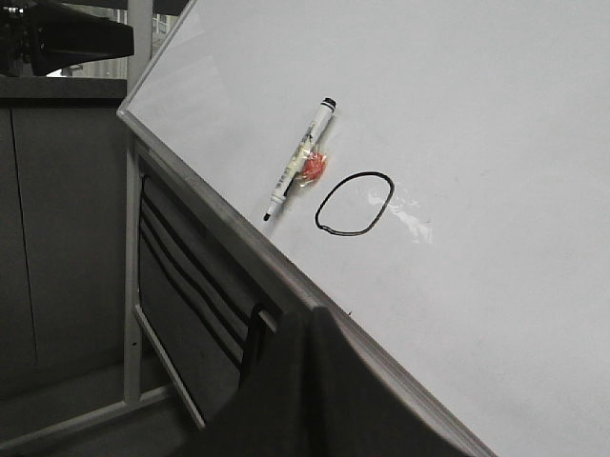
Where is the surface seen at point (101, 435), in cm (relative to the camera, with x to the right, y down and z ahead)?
(-53.1, 55.6, 120.6)

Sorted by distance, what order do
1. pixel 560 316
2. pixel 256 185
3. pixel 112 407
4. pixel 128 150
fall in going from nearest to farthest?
pixel 560 316 < pixel 256 185 < pixel 128 150 < pixel 112 407

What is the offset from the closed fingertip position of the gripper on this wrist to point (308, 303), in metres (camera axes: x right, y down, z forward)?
(-0.001, 0.043, 0.295)

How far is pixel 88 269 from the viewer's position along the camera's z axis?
3.713 feet

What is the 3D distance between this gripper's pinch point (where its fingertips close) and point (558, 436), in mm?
235

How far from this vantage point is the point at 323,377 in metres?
0.083

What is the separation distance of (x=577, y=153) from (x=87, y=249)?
1056mm

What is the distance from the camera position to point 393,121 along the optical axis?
0.431 meters

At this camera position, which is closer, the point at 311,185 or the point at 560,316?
the point at 560,316

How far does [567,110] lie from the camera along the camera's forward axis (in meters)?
0.336

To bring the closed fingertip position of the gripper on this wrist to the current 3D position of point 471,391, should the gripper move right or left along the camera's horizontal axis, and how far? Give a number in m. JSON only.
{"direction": "right", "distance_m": 0.108}

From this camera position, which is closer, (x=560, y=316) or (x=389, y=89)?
(x=560, y=316)

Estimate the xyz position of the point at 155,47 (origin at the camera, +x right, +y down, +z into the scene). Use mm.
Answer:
(-257, -288, 789)

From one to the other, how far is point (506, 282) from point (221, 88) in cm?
44.8

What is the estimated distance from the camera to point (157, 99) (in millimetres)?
719

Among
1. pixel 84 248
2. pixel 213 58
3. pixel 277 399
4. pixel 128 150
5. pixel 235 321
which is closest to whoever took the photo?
pixel 277 399

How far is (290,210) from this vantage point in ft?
1.555

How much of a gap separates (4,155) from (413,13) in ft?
2.668

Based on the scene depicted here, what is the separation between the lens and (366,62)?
1.567 feet

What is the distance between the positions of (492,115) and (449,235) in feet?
0.335

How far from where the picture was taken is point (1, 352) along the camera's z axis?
1.144 metres

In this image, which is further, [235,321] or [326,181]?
[235,321]

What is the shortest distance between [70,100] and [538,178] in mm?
873

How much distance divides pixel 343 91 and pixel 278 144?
91 millimetres

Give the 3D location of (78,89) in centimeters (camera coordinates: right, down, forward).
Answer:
(-43.7, -24.4, 89.3)

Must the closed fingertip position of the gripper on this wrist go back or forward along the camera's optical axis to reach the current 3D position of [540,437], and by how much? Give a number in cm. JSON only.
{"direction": "forward", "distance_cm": 16.3}

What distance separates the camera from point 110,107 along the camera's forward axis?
958 mm
